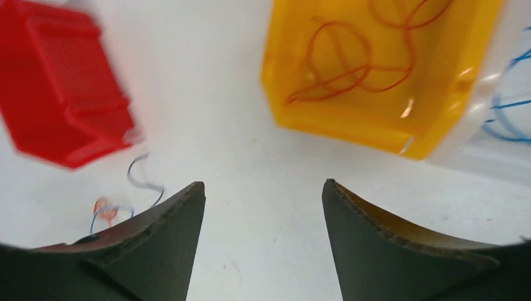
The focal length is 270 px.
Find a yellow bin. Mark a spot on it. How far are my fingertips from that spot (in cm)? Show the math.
Where the fingertips would meet: pixel (263, 185), depth ≈ 14.9 cm
Yellow bin: pixel (373, 61), depth ≈ 22.3 cm
Forward = object depth − fingertip depth = 22.3 − 14.9 = 7.4 cm
Right of the fingertips ≈ 9.0 cm
Down from the fingertips ≈ -9.4 cm
Total distance = √(forward² + right² + down²) = √(7.4² + 9.0² + (-9.4)²) = 15.0 cm
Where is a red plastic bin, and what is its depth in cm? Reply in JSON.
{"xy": [52, 115], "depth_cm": 34.6}
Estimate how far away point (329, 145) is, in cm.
25.5
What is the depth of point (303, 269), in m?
0.298
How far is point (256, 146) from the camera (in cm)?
28.4
